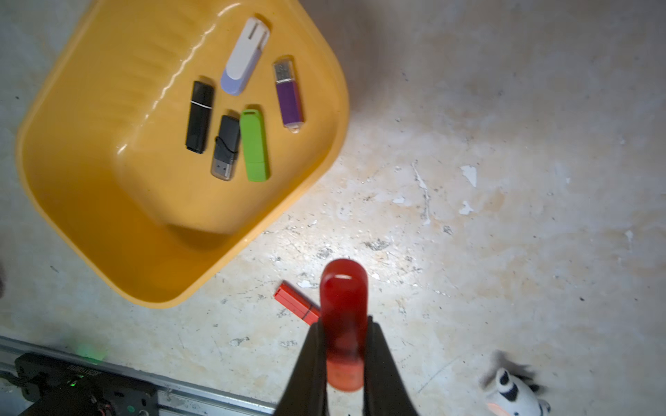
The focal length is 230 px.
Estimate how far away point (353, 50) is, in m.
0.189
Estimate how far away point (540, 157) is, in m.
0.192
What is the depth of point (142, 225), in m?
0.225
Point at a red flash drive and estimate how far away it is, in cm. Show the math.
Location: (344, 305)
Endpoints: (322, 325), (367, 326)
Size in pixels = sqrt((367 - 322)^2 + (326 - 325)^2) = 45 px
Physical size: about 1.4 cm
Distance from the camera = focal length * physical size / size in pixels = 230 * 1.4 / 45 = 7.2 cm
